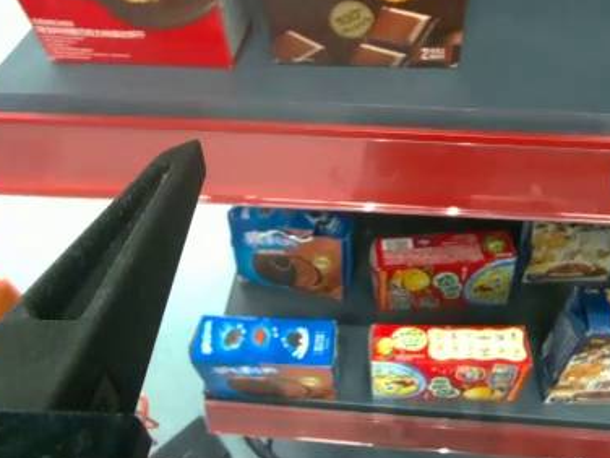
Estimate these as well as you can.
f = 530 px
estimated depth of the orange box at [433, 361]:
497 mm
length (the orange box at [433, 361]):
149 mm
